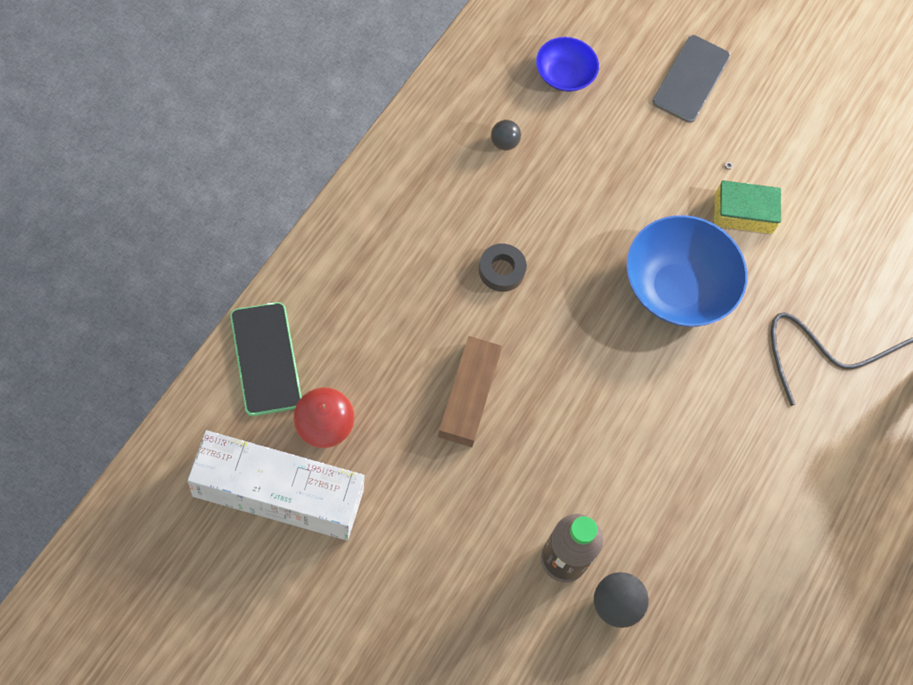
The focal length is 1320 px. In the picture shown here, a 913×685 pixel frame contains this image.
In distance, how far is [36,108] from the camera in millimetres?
2827

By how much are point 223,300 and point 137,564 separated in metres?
1.148

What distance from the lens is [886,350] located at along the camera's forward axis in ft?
5.900

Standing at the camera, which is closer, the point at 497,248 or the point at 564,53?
the point at 497,248

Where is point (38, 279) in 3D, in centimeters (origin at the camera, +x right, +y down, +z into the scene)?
(-84.7, -12.8, 267.4)

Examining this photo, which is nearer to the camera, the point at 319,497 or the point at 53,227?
the point at 319,497

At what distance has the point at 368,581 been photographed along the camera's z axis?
1.620m

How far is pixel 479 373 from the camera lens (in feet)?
5.612

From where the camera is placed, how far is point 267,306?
1.742m

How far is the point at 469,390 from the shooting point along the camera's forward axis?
1700 millimetres

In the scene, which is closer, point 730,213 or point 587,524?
point 587,524

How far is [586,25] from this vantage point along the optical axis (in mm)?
1974

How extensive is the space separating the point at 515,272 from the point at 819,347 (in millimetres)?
427

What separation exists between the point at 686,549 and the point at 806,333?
1.172 feet

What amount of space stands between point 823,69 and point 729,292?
17.02 inches

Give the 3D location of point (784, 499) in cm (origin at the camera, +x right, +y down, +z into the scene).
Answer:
(42.5, 20.3, 170.9)

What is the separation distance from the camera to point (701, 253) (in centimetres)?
182.2
